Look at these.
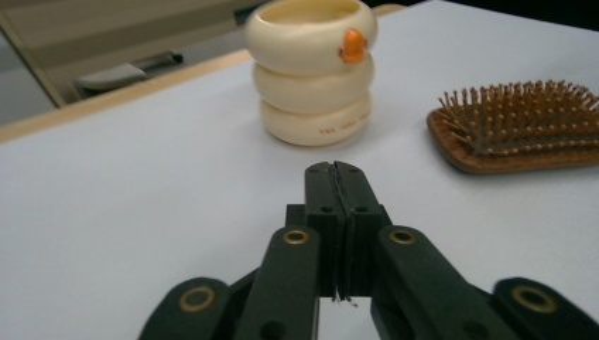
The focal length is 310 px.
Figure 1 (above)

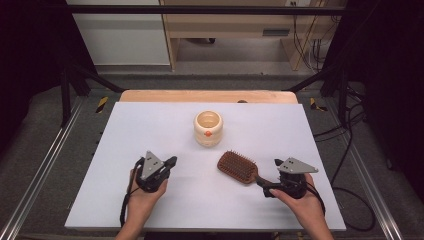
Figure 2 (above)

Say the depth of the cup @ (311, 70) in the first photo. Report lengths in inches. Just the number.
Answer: 8.5
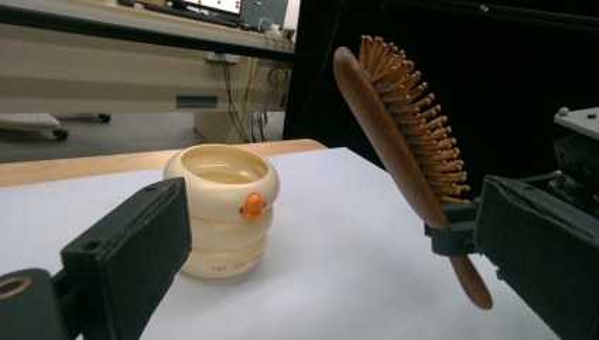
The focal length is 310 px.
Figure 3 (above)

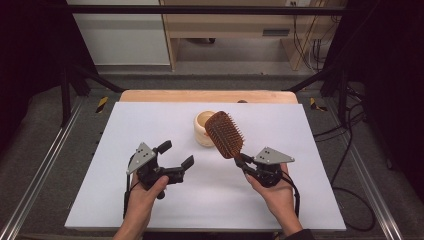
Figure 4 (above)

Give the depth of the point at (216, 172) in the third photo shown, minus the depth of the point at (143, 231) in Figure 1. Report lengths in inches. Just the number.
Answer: 3.4
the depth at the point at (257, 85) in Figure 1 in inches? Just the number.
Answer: 9.9
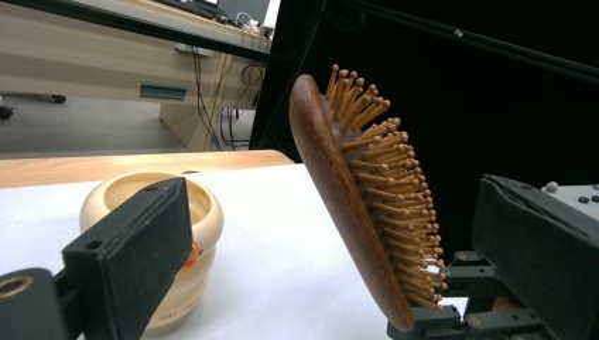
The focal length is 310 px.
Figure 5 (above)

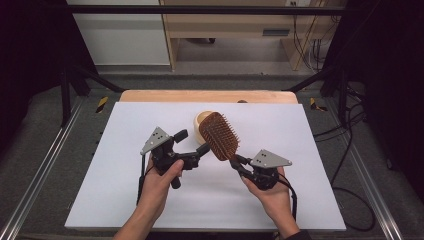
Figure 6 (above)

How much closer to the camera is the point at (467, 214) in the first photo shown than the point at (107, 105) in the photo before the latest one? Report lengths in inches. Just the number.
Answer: 68.1
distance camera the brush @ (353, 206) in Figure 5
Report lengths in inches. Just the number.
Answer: 4.4
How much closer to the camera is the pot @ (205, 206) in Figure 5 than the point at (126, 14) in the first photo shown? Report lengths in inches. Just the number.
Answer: 35.5
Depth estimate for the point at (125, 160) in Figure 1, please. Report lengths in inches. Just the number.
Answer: 10.9
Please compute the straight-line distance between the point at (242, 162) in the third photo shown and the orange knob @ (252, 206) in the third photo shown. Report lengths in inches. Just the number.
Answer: 3.0
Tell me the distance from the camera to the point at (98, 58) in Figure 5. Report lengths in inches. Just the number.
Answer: 47.0
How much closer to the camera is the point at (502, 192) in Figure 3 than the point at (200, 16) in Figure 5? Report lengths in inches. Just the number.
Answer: 53.9
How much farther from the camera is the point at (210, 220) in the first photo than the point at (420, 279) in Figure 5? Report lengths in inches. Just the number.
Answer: 3.2
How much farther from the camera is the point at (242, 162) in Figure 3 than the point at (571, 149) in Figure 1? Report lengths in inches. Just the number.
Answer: 3.8
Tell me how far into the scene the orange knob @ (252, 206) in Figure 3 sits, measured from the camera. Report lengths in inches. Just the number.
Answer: 9.7
